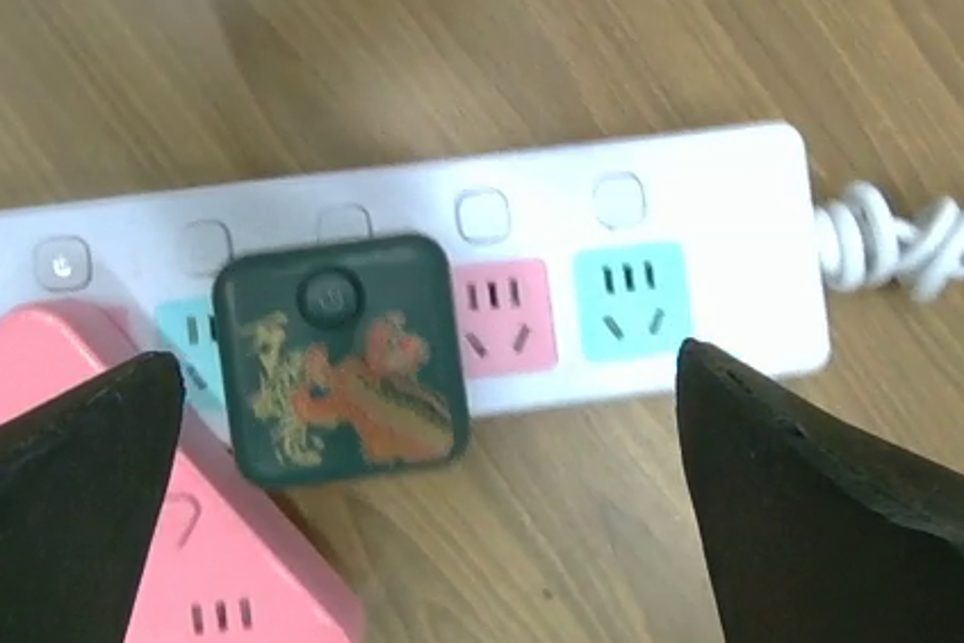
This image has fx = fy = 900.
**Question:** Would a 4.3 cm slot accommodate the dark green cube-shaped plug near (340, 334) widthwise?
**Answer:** No

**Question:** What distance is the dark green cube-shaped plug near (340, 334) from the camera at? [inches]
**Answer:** Roughly 8.1 in

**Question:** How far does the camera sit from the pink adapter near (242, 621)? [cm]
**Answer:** Roughly 23.3 cm

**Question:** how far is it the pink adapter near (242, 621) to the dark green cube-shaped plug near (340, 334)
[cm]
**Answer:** Roughly 8.7 cm

